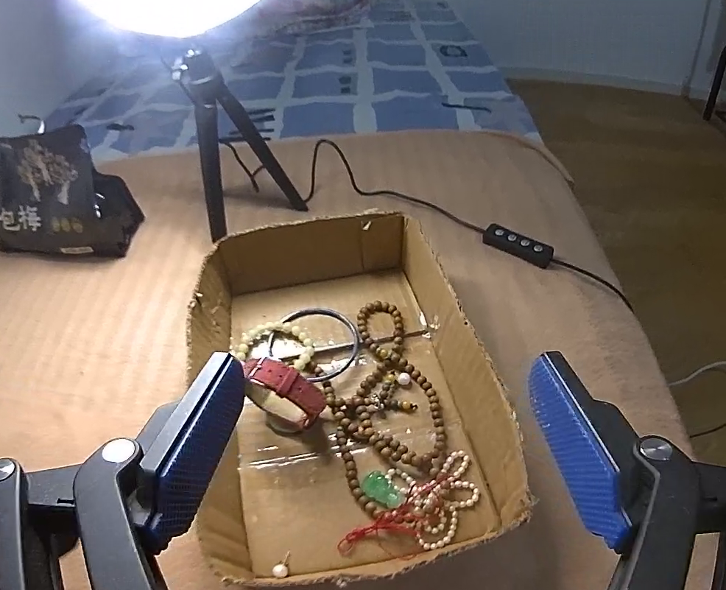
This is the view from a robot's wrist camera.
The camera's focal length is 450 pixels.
Operator: Depth of the point at column 442, row 66 minus depth of the point at column 439, row 247?
Robot: About 15.1 in
Operator: Which is the closer of the two, the point at column 344, row 429 or the point at column 477, row 585?
Robot: The point at column 477, row 585
Operator: If I'm looking through this camera, how far away is the point at column 11, row 348?
Robot: About 13.8 in
Operator: Who is nearer to the camera, the point at column 592, row 44 or the point at column 178, row 36?
Robot: The point at column 178, row 36
